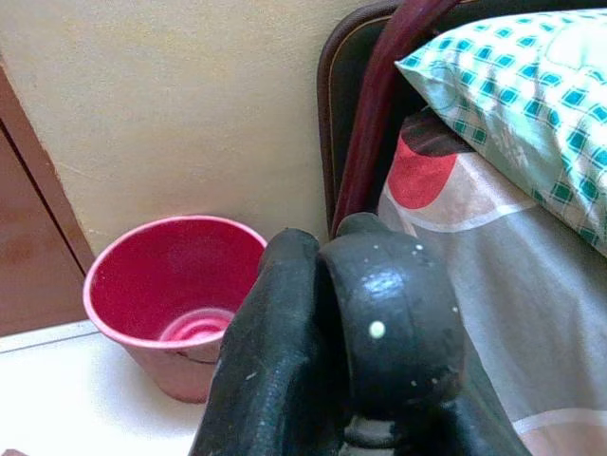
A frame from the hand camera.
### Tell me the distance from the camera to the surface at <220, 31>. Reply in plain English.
The surface at <220, 31> has a depth from the camera of 493 mm.

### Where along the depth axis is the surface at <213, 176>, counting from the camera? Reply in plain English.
The surface at <213, 176> appears at a camera distance of 638 mm.

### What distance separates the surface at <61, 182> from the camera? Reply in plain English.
Measured from the camera, the surface at <61, 182> is 580 mm away.

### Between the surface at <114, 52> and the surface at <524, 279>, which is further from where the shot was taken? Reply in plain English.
Ranking the surface at <524, 279> and the surface at <114, 52> by depth, the farther comes out as the surface at <114, 52>.

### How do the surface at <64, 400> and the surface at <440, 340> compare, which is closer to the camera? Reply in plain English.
The nearer to the camera, of the surface at <64, 400> and the surface at <440, 340>, is the surface at <440, 340>.

